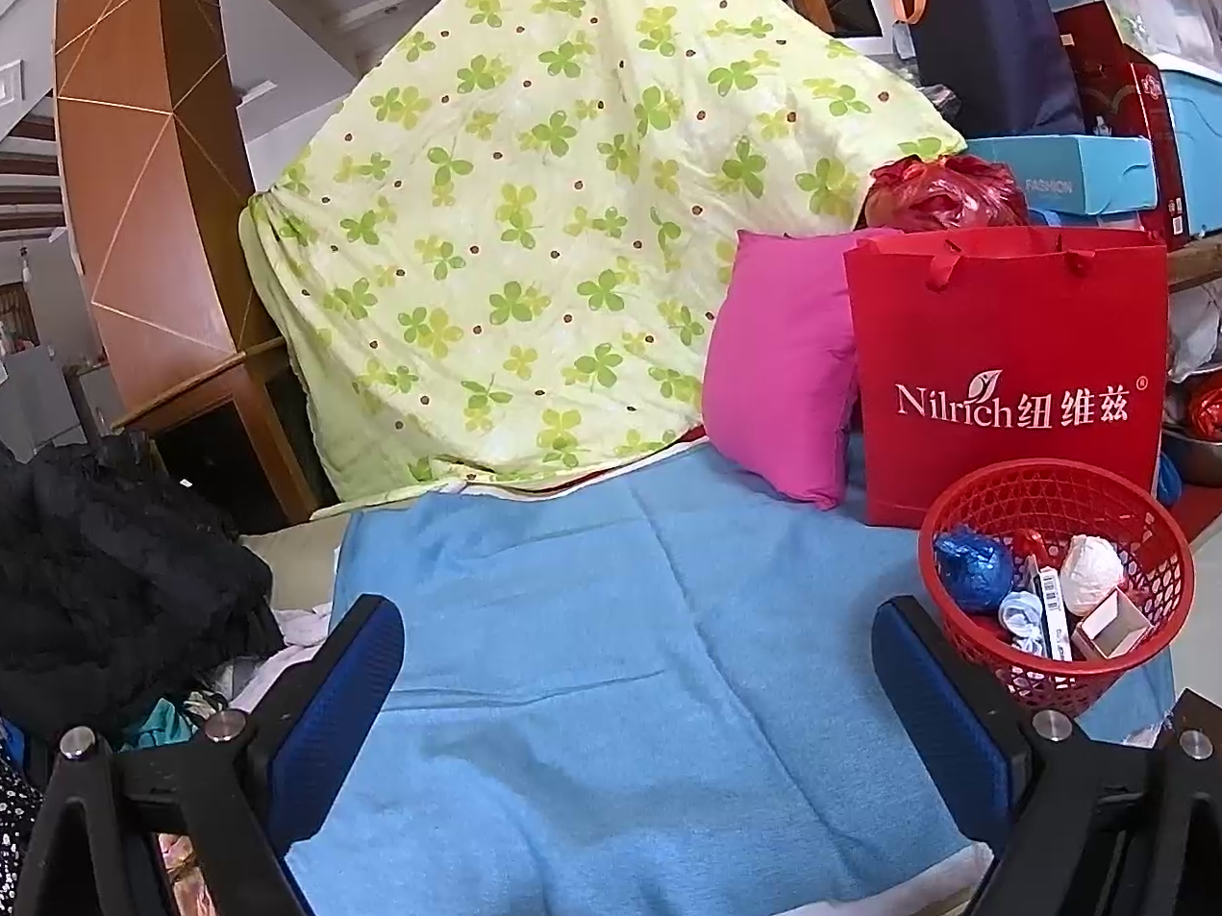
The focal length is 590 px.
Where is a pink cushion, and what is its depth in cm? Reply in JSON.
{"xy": [781, 381], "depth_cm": 76.0}
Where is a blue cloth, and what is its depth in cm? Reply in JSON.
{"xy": [636, 732], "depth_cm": 49.1}
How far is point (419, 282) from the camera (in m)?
1.202
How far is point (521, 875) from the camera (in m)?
0.369
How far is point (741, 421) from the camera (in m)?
0.848
